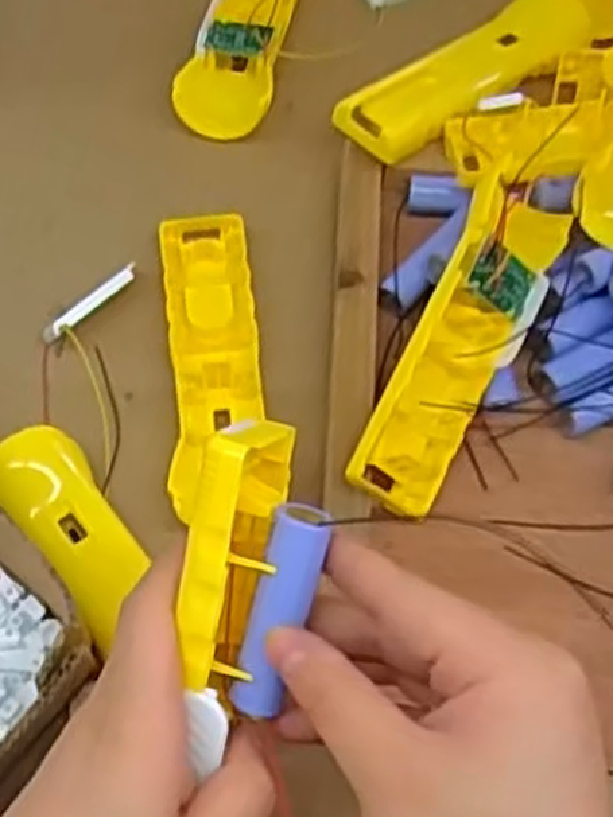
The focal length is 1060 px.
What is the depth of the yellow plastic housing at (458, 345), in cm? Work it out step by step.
Edges: (525, 204), (386, 509)
Physical size ~ 14.8 cm
Apparent size = sqrt((525 - 386)**2 + (509 - 204)**2) = 335 px
Depth = focal length * physical size / apparent size = 1060 * 14.8 / 335 = 46.8 cm
